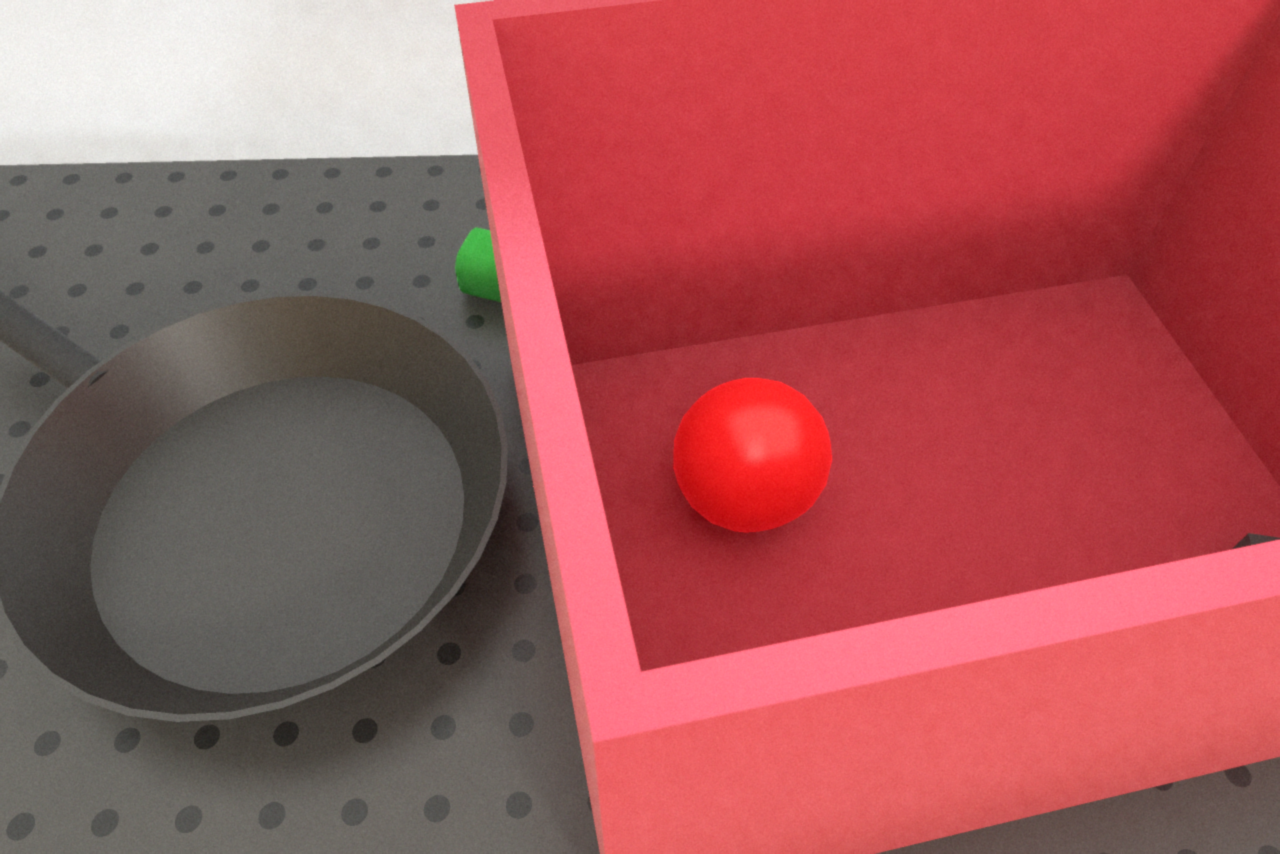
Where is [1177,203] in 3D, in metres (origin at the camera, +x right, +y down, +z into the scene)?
(0.307, -0.127, 0.547)

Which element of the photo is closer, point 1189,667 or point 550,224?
point 1189,667

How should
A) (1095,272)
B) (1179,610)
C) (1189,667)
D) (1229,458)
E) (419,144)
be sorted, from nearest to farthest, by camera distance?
(1179,610) < (1189,667) < (1229,458) < (1095,272) < (419,144)

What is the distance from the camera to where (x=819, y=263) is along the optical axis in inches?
20.87

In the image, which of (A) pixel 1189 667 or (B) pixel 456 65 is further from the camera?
(B) pixel 456 65

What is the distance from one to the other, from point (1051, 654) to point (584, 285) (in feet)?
1.079

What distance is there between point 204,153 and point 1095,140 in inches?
27.61

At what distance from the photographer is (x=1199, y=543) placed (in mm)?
488

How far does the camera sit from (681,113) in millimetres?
431

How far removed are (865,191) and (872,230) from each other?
30 millimetres

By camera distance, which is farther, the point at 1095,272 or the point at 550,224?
the point at 1095,272

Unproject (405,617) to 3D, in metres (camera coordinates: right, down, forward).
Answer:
(-0.113, 0.091, 0.460)

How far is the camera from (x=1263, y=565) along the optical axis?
9.32 inches

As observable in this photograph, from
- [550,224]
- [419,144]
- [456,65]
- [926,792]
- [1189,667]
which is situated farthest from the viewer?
[419,144]

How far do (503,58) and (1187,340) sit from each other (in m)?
0.422

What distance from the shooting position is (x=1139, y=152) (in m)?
0.514

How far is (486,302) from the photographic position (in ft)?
1.925

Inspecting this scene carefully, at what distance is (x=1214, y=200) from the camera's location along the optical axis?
1.702 feet

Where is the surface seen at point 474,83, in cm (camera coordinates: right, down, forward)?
(-6.1, -12.6, 35.1)

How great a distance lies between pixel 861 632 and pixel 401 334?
0.364m

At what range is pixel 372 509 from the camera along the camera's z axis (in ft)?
1.625

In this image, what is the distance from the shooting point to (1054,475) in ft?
1.678

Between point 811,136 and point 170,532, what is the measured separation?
375 millimetres
